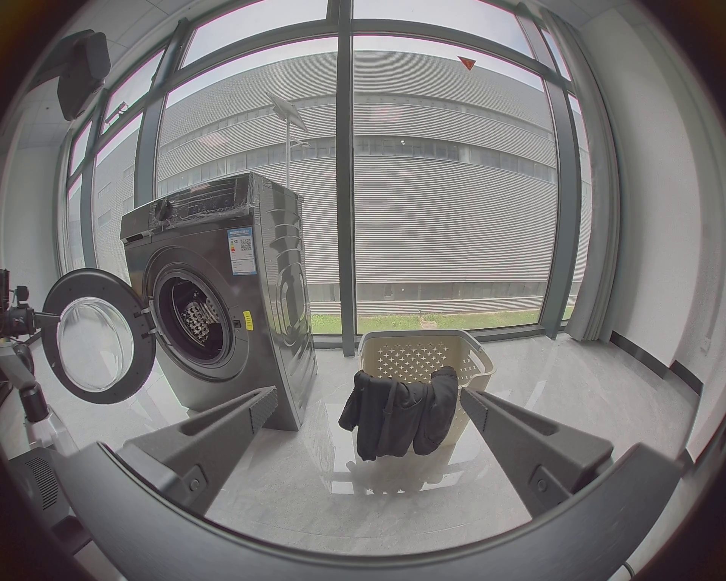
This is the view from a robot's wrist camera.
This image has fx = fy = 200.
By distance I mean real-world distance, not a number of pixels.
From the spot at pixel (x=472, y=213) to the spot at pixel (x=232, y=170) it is 1426 millimetres.
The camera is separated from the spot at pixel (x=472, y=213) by 986 millimetres.
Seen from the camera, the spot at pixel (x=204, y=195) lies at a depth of 371 millimetres.
